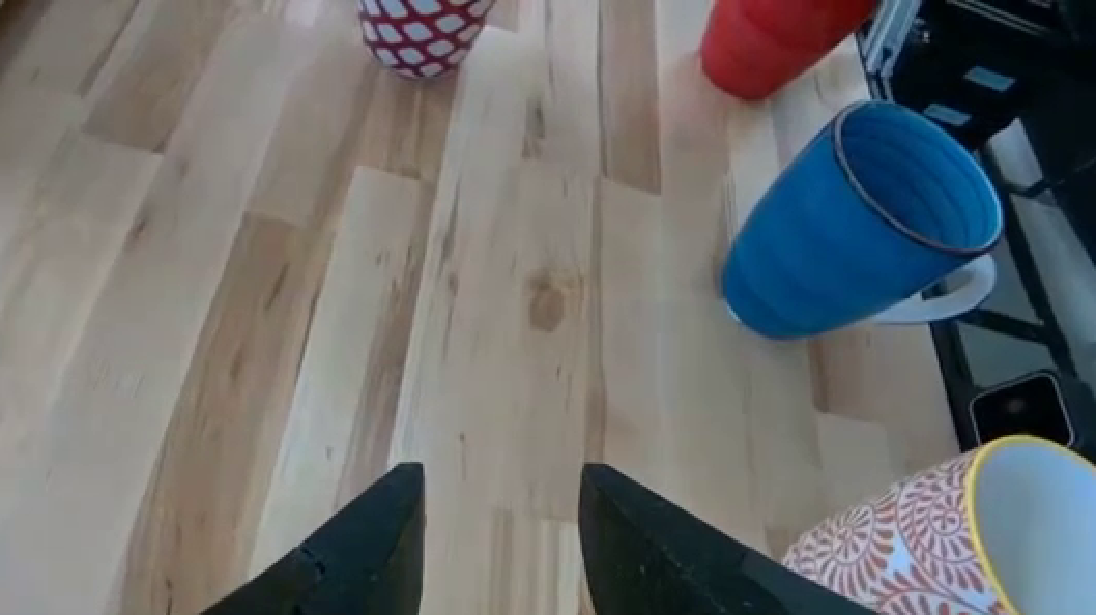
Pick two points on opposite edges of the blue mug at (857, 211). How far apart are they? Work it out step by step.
Real size: about 9.8 cm
Edge pixels: (845, 110), (870, 318)
Size in the image = sqrt((870 - 845)^2 + (318 - 110)^2) = 209 px
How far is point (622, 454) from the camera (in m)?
0.314
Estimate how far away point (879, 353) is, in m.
0.390
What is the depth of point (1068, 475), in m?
0.239
